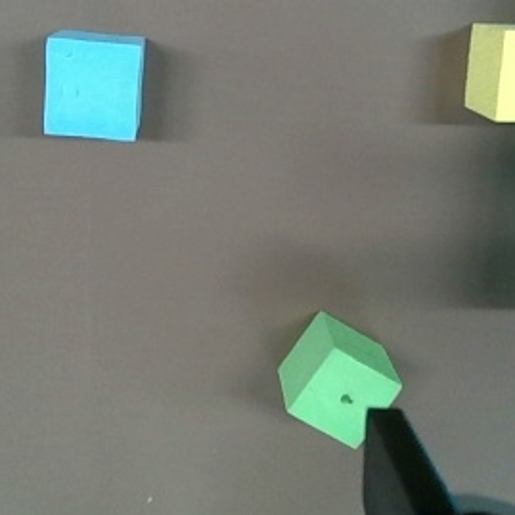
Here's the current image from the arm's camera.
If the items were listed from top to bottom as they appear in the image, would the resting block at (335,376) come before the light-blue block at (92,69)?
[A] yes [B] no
B
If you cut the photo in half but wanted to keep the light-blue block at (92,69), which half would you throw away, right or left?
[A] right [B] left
A
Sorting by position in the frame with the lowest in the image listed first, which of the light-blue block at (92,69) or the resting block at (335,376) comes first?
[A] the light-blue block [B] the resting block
B
